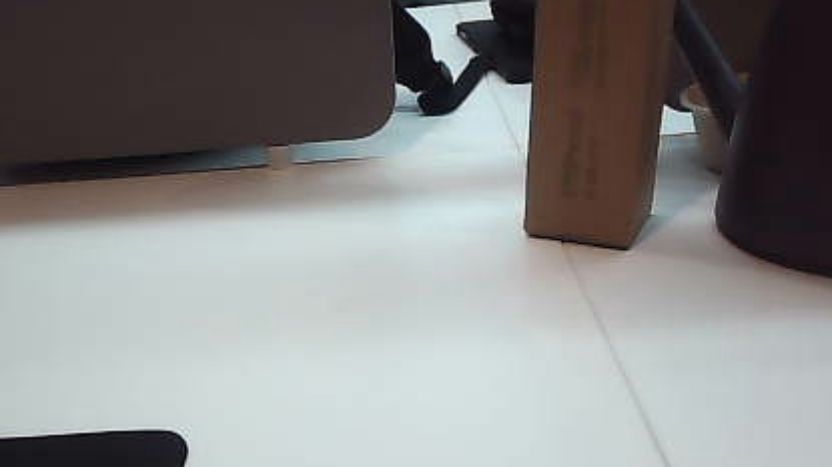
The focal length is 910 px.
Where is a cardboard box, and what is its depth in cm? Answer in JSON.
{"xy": [600, 31], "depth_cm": 51.9}
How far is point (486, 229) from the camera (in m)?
0.61
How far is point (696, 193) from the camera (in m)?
0.64
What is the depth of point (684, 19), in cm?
60.9
